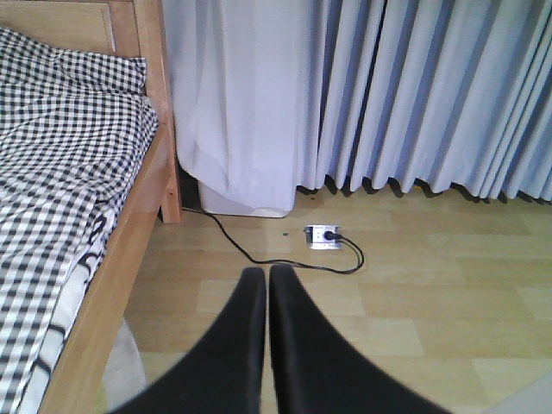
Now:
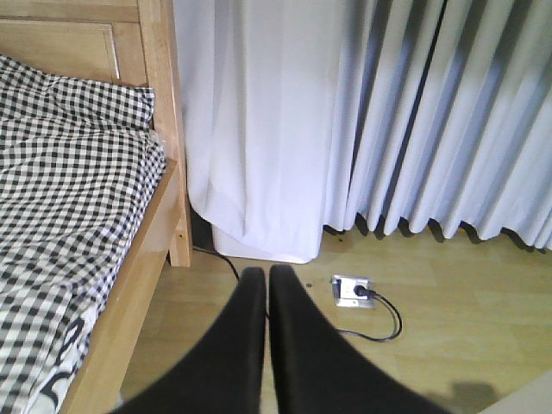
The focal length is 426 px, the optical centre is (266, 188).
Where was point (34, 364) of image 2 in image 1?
[75, 236]
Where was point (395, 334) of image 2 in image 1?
[358, 267]
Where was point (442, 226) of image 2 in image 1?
[400, 183]
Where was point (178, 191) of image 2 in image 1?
[168, 151]
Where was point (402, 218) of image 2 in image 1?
[365, 178]
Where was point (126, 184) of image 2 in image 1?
[128, 132]
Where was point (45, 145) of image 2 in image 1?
[58, 102]
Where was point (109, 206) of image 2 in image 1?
[116, 148]
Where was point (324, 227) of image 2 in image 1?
[298, 187]
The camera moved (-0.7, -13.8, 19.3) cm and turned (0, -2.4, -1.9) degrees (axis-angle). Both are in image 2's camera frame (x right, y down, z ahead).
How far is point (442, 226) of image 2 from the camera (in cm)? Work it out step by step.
In image 1: (400, 183)
Lens distortion: small
With the camera's turn undone = (400, 183) rotated by (0, 2.4, 1.9) degrees = (420, 188)
Shift in y = 188 - 226 = -38 px
Pixels from centre = 188 - 188 = 0 px
Depth = (focal length * move down - pixels from centre * move ahead) / shift = (426 * (-13.8) - 0 * 19.3) / (-38) = (-5878.8 - 0) / (-38) = -5878.8 / (-38) = 154.7 cm
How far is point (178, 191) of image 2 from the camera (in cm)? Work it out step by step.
In image 1: (168, 151)
Lens distortion: small
With the camera's turn undone = (168, 151) rotated by (0, 2.4, 1.9) degrees = (188, 148)
Shift in y = 148 - 191 = -43 px
Pixels from centre = 148 - 188 = -40 px
Depth = (focal length * move down - pixels from centre * move ahead) / shift = (426 * (-13.8) - (-40) * 19.3) / (-43) = (-5878.8 - (-772)) / (-43) = -5106.8 / (-43) = 118.8 cm
